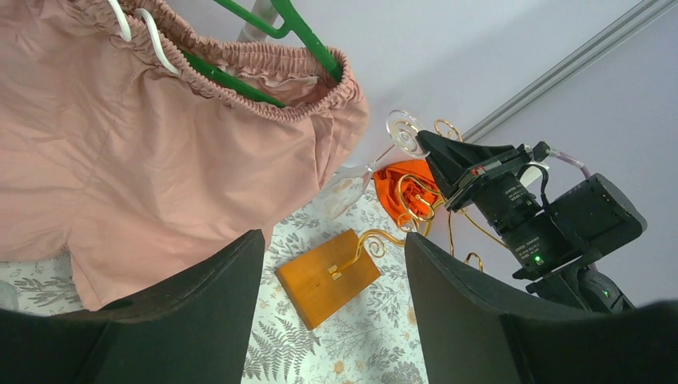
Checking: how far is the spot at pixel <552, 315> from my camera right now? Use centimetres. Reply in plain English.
The range from the camera to the spot at pixel <552, 315> is 6.3 cm.

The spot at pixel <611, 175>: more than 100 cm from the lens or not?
no

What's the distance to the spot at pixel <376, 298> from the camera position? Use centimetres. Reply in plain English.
The spot at pixel <376, 298> has a depth from the camera of 72.3 cm.

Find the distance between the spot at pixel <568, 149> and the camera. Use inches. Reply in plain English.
The distance from the camera to the spot at pixel <568, 149> is 28.3 in.

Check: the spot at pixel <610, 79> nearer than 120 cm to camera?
yes

